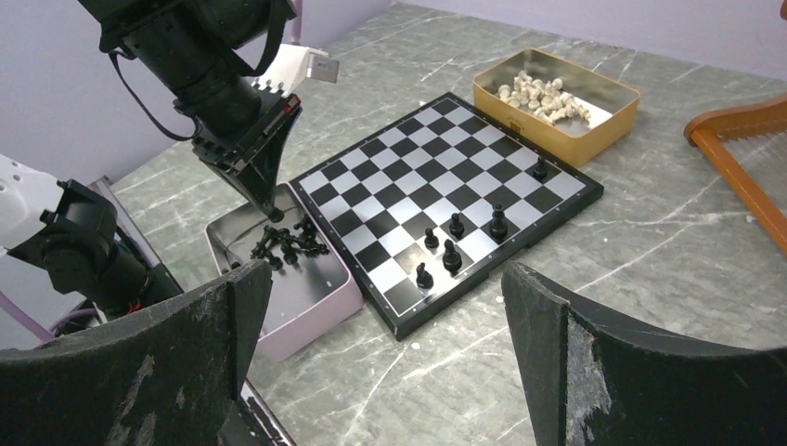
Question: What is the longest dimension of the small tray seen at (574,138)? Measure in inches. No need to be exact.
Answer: 8 in

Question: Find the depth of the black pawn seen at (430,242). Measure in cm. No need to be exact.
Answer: 44 cm

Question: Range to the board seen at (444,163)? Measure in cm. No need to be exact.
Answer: 52 cm

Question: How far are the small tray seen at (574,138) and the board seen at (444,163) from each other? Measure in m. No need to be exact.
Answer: 0.16 m

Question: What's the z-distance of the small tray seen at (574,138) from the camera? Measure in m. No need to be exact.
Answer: 0.45 m

